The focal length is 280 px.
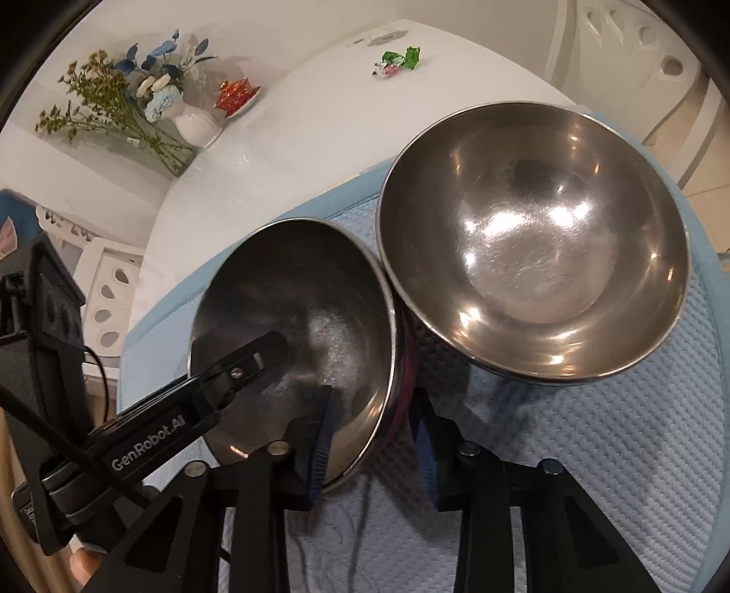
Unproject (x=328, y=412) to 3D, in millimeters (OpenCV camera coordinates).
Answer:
(-14, 33, 99)

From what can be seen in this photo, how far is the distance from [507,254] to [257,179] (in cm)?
31.2

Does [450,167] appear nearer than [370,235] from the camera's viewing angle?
Yes

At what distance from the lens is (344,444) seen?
0.126 metres

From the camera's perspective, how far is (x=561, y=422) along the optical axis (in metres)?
0.105

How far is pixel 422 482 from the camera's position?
12.7 centimetres

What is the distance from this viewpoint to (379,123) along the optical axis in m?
0.232

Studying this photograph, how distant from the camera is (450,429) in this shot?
0.086 meters

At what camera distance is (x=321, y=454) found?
0.081 meters

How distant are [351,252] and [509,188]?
8.2 centimetres

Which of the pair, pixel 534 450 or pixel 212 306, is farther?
pixel 212 306

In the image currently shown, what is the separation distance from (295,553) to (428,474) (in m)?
0.153

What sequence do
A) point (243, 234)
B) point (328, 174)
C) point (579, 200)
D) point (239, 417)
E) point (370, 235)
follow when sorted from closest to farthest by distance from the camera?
point (579, 200) < point (239, 417) < point (370, 235) < point (328, 174) < point (243, 234)

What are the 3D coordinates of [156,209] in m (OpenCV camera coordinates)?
(-0.567, -0.304, 0.553)

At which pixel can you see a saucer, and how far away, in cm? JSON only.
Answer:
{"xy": [248, 103], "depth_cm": 45.2}

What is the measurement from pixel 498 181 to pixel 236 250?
0.449 feet

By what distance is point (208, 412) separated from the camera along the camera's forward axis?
0.098 m

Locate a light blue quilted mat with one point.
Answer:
(616, 434)

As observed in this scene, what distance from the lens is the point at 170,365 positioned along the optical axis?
26.4cm
